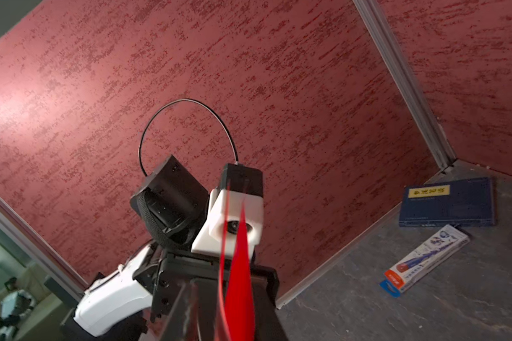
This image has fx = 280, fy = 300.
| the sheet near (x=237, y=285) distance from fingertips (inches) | 0.8 |
